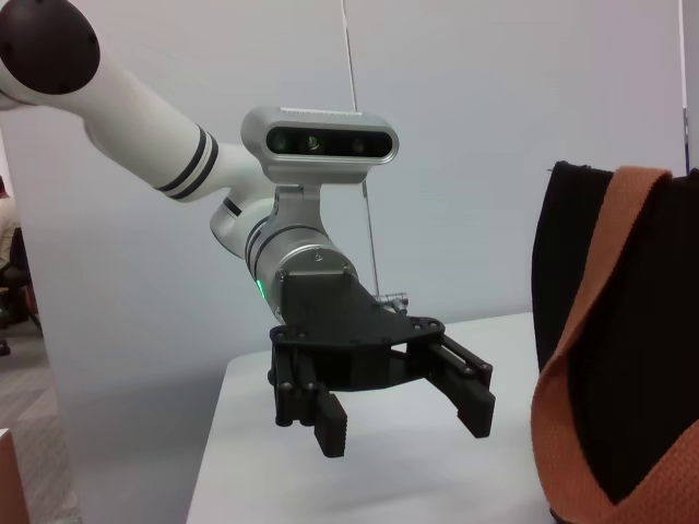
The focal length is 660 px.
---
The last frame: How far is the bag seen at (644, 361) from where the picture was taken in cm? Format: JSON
{"estimate_cm": 29.7}

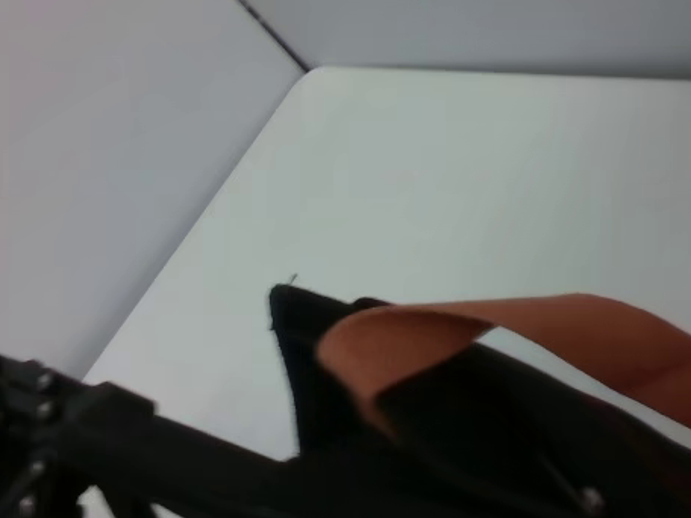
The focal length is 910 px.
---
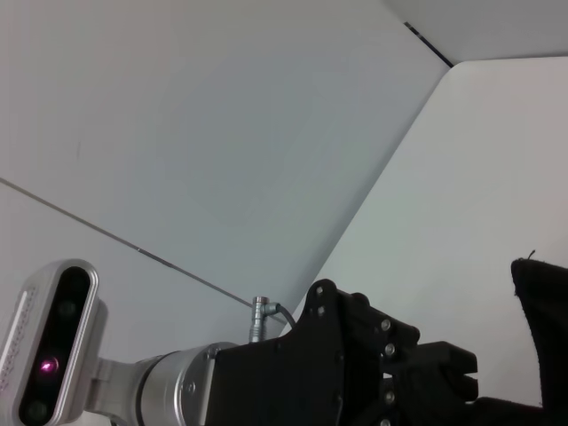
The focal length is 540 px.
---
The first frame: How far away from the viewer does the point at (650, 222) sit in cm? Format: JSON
{"estimate_cm": 29.6}

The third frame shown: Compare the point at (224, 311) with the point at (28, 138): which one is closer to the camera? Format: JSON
{"estimate": "point at (28, 138)"}

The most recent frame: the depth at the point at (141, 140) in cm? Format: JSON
{"estimate_cm": 58.8}

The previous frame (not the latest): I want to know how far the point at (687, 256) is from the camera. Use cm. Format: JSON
{"estimate_cm": 42.4}

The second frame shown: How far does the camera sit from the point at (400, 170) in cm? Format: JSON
{"estimate_cm": 61.2}

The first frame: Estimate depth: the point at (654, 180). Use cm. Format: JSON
{"estimate_cm": 28.8}

